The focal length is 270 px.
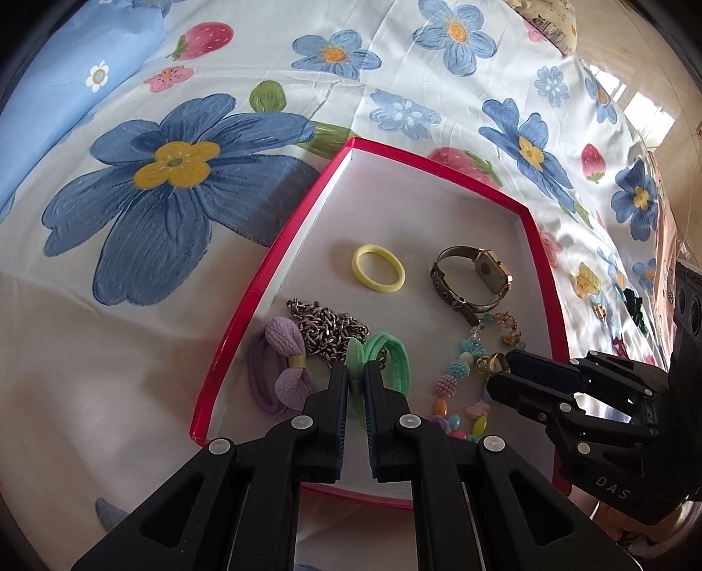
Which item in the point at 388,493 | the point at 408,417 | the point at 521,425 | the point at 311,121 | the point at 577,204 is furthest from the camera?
the point at 577,204

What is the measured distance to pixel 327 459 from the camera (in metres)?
0.070

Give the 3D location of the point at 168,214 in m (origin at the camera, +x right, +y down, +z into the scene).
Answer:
(-0.137, -0.063, 0.157)

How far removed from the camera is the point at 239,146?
8.18 inches

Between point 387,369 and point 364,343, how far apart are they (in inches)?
0.79

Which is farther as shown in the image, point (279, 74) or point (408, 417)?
point (279, 74)

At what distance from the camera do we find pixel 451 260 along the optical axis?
0.210 meters

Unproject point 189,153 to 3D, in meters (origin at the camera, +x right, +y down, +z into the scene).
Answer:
(-0.153, -0.137, 0.189)

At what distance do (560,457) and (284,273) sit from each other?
0.186 metres

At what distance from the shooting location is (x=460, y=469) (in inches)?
2.55

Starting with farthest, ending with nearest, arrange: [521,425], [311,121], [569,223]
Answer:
[569,223]
[311,121]
[521,425]

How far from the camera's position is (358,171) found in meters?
0.248

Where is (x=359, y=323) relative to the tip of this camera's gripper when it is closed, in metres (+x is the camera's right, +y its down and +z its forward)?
(0.003, -0.022, 0.032)

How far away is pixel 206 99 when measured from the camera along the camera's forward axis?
0.228 meters

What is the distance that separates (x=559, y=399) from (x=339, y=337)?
0.418ft

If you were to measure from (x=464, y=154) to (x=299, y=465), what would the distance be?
15.73 inches

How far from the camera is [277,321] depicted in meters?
0.137

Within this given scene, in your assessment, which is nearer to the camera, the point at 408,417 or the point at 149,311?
the point at 408,417

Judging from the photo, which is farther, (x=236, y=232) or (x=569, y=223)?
(x=569, y=223)

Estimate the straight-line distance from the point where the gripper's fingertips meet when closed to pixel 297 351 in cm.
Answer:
3.0

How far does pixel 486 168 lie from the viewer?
0.319 meters

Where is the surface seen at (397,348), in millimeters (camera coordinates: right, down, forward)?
(24, 27, 152)

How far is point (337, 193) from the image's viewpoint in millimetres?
224

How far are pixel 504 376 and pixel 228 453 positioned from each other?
135 mm

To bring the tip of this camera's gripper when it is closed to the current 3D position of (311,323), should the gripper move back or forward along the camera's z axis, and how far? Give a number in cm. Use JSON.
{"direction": "forward", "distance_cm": 2.3}

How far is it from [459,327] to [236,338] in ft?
0.466

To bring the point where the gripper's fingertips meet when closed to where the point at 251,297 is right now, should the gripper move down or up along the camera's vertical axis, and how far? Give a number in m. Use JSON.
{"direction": "up", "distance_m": 0.037}
